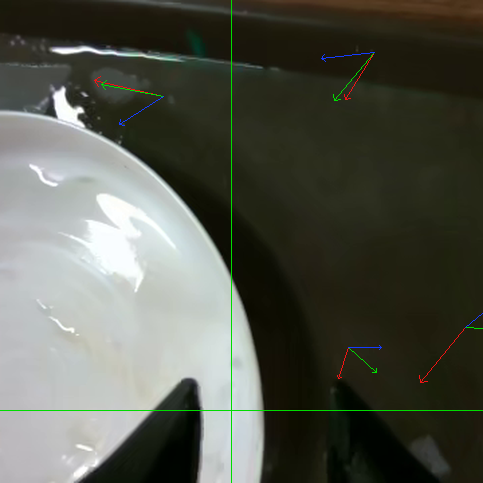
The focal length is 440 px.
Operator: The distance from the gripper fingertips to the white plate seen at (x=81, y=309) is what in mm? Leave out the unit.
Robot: 86
